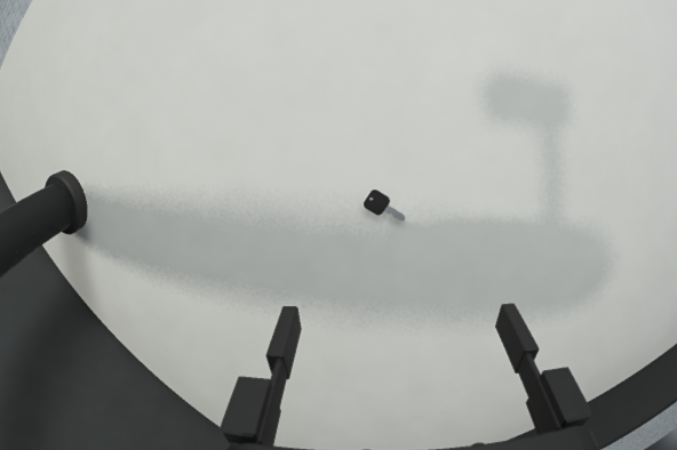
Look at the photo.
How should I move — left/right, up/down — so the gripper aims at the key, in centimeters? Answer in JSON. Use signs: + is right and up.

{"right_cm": -0.5, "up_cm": 0.2}

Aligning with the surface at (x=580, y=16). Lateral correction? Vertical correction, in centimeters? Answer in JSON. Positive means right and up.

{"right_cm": 19.1, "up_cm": 21.6}

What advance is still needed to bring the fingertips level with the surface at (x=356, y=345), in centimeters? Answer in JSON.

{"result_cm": 16.4}

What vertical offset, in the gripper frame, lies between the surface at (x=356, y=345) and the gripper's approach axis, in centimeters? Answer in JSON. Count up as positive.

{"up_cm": -18.5}

